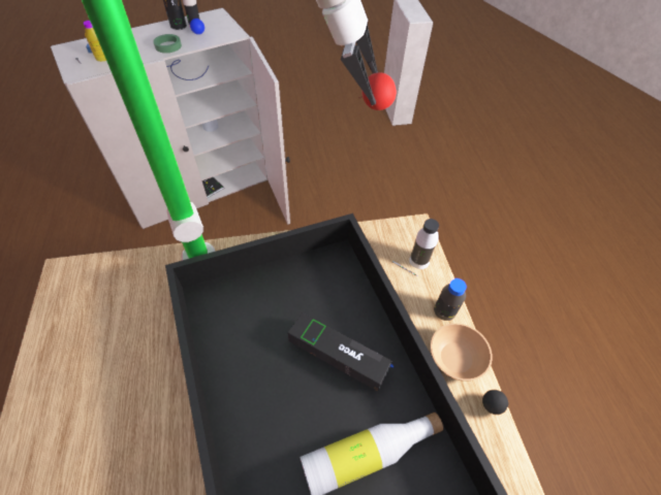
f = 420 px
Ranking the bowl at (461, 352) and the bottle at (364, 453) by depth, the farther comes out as the bowl.
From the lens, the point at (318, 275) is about 0.894 m away.
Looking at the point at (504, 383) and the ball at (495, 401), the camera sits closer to the ball at (495, 401).
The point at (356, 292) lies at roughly 0.871 m from the camera.
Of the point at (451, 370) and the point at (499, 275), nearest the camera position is the point at (451, 370).
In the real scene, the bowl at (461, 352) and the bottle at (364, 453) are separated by 0.281 m, point to point.
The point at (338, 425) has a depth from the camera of 0.712 m.
